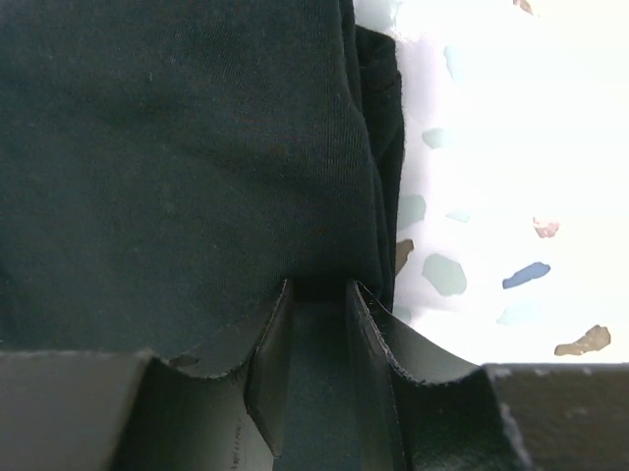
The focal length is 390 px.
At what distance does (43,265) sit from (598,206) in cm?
23.4

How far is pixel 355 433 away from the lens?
0.535ft

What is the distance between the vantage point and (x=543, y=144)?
0.373 ft

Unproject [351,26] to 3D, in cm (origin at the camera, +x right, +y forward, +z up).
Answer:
(0.8, 11.1, 6.2)

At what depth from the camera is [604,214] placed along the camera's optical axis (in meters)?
0.12

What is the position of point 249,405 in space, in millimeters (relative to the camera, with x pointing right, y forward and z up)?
(-12, 64, -27)

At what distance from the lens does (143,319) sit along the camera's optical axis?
0.18 metres

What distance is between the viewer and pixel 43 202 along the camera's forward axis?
0.570 ft

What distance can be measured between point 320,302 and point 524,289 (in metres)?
0.07

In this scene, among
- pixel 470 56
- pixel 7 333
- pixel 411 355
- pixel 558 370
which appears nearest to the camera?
pixel 558 370

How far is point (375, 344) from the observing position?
8.6cm

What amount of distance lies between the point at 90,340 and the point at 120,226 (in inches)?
2.97

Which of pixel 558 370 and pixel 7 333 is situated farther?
pixel 7 333

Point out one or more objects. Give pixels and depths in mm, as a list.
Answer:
- black t-shirt [177,147]: 141 mm

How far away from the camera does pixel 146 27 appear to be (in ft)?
0.41

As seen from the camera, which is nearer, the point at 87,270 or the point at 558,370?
the point at 558,370

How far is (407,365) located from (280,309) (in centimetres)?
4.7

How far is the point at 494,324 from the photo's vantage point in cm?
14.4
